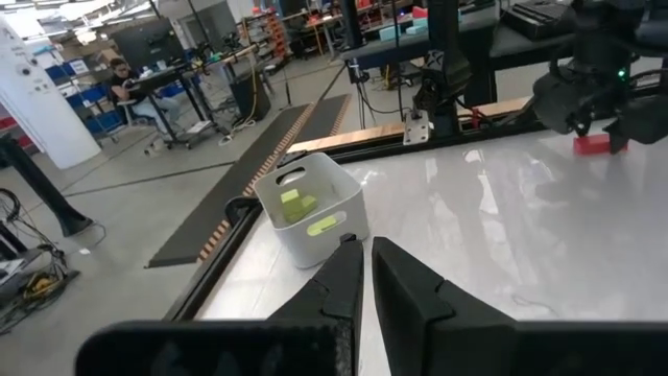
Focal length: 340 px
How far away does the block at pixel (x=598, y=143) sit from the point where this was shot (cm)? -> 49.1 cm.
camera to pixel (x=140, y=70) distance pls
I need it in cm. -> 413.0 cm.
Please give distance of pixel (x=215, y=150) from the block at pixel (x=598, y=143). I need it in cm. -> 421.5 cm.
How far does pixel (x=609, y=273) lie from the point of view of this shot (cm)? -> 33.4 cm.
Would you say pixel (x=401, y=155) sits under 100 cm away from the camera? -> Yes.
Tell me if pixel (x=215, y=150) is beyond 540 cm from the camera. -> No.
